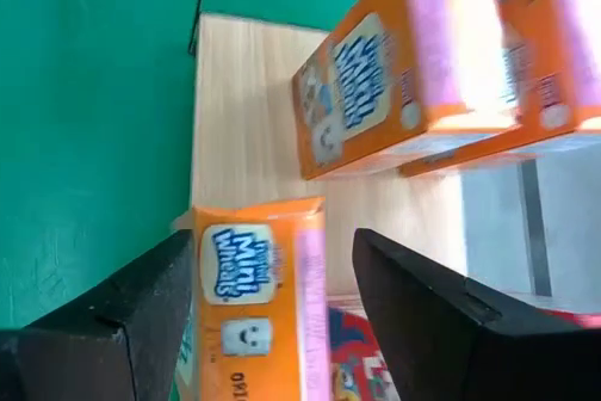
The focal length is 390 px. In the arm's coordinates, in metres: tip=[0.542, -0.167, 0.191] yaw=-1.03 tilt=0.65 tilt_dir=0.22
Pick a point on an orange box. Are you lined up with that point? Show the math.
Orange box: pixel (259, 294)
Where the gripper would land if it went straight down: (283, 252)
Gap right in the image ≈ -0.007 m
Gap up in the image ≈ -0.012 m
Image right, in the arm's axes = (cos(yaw), sin(yaw)) = (cos(-1.03), sin(-1.03)) = (0.515, -0.857)
Image up, in the arm's axes = (-sin(yaw), cos(yaw)) = (0.857, 0.515)
Move = gap right × image right + gap up × image up = -0.007 × (0.515, -0.857) + (-0.012) × (0.857, 0.515) = (-0.014, 0.000) m
New position = tip + move = (0.542, -0.167) + (-0.014, 0.000) = (0.528, -0.167) m
Length of the move = √((-0.014)² + 0.000²) = 0.014 m
Lined up (within 0.02 m)? 0.014 < 0.02, so yes
